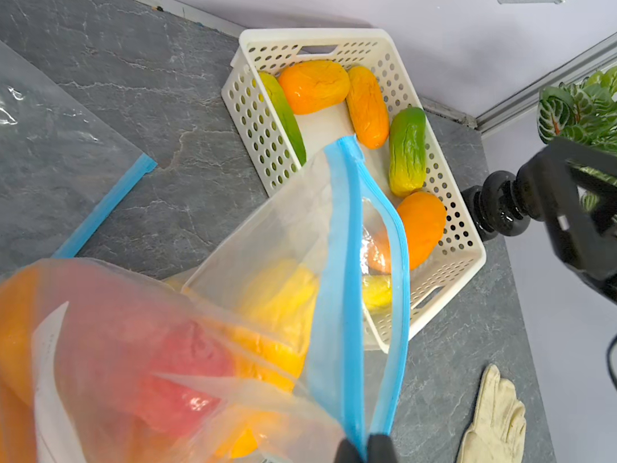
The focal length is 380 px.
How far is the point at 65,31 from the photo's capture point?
1.275 ft

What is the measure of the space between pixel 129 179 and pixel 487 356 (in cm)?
56.5

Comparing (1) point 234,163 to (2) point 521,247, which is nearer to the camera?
(1) point 234,163

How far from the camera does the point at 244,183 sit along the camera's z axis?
446 mm

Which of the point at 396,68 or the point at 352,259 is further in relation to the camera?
the point at 396,68

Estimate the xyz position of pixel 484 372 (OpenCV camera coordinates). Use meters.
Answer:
(0.286, 0.213, 0.584)

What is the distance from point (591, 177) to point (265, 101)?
0.305 m

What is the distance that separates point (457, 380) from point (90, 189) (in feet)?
1.684

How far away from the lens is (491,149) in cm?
80.4

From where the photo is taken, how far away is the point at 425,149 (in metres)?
0.548

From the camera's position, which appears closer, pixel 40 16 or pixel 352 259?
pixel 352 259

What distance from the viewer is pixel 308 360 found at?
0.107 meters

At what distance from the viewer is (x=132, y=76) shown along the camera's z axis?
41.1 centimetres

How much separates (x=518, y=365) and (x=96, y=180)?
2.239 feet

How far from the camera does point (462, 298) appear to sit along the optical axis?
0.607 meters

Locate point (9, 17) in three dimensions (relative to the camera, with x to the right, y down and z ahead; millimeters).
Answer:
(-252, -171, 367)

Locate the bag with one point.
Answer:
(101, 329)

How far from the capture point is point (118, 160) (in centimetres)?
38.1
